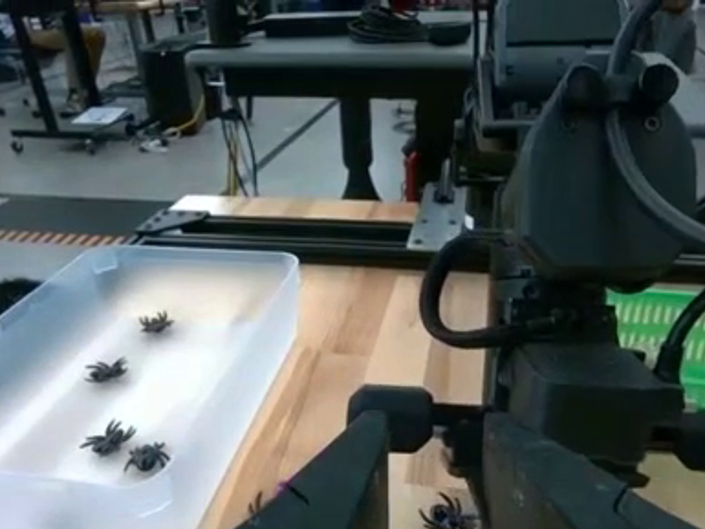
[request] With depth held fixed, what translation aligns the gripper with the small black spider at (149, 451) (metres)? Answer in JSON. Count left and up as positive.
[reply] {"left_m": 0.161, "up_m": -0.144}
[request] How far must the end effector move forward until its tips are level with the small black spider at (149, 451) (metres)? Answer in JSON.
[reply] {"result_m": 0.232}
